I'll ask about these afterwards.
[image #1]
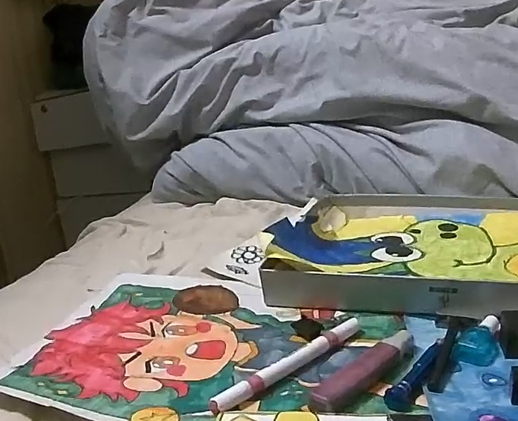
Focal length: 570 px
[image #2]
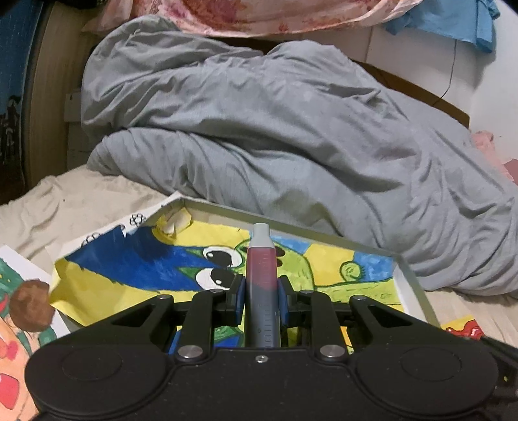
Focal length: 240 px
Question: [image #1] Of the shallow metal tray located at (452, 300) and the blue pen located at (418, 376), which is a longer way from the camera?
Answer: The shallow metal tray.

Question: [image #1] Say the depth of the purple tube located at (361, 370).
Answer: Roughly 14.7 inches.

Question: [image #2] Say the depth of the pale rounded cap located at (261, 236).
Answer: Roughly 6.9 inches.

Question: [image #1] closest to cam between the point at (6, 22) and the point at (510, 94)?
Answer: The point at (510, 94).

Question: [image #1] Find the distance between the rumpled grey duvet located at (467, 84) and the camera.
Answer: Roughly 27.4 inches.

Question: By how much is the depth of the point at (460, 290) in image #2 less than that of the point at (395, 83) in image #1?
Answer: 17.8 inches.

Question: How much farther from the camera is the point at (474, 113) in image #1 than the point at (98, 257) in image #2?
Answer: 20.2 inches.

